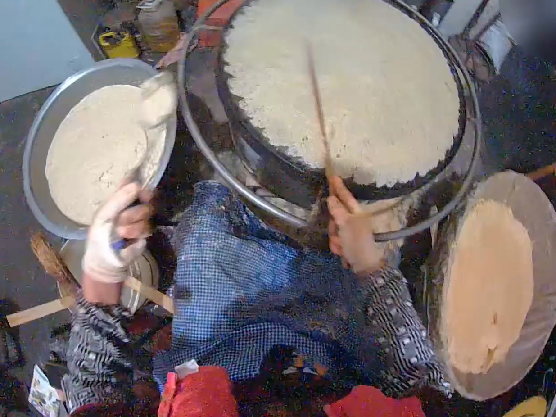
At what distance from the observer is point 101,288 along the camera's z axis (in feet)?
1.002

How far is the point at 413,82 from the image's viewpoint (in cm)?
56.1

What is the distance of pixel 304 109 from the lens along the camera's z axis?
1.710 feet

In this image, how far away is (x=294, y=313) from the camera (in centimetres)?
43.5

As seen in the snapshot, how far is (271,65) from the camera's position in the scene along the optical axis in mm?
526

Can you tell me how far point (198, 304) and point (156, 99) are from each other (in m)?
0.404

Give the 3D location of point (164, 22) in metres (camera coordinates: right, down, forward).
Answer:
(-0.467, -0.758, 0.880)

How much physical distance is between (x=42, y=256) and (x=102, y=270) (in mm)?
423

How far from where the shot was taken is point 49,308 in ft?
1.569

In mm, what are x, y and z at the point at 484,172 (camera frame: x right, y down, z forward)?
(594, -97, 631)

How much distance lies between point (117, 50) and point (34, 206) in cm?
78.5

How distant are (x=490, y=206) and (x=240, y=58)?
0.881m

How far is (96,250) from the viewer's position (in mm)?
292

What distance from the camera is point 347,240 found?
0.438 m

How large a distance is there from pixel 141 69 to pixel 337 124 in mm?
752

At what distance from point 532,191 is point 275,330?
40.37 inches

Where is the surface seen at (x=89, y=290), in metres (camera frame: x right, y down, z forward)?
(-0.253, 0.113, 0.297)

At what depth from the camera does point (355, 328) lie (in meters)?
0.380
